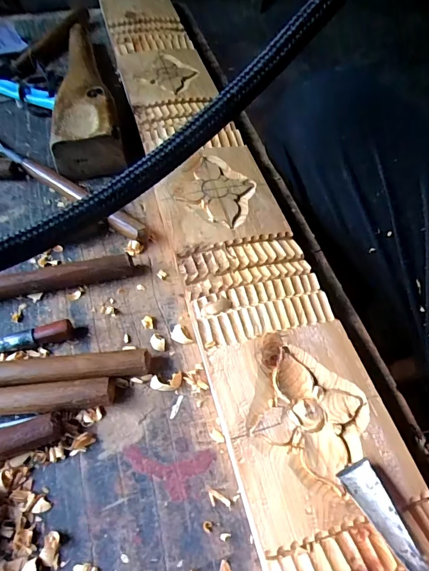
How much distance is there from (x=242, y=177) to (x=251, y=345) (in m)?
0.167

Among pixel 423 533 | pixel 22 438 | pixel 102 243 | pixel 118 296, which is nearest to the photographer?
pixel 423 533

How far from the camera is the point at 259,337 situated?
254mm

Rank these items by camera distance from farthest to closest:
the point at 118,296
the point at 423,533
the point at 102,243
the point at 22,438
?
the point at 102,243, the point at 118,296, the point at 22,438, the point at 423,533

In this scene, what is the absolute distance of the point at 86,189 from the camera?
0.368 metres

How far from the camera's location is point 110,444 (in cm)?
24.3

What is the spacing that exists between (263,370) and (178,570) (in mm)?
119

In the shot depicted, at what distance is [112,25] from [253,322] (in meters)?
0.480

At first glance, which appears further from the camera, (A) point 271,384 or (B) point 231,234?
(B) point 231,234

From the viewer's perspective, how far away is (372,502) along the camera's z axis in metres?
0.195

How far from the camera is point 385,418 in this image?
0.231 meters

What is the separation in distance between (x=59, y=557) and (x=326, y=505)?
15.0cm

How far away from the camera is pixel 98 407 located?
0.252 m

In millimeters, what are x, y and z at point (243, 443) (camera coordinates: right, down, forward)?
(17, 92, 220)

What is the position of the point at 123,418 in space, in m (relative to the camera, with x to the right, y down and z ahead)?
(-0.061, 0.088, 0.252)

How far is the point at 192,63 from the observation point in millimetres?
458

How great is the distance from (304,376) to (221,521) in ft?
0.324

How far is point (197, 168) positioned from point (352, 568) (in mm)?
307

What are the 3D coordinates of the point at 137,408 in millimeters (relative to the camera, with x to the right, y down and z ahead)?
(-52, 83, 255)

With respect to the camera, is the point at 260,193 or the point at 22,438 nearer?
the point at 22,438

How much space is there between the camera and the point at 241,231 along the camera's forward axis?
307mm

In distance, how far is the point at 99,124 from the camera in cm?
35.4

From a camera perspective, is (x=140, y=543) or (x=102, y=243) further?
(x=102, y=243)
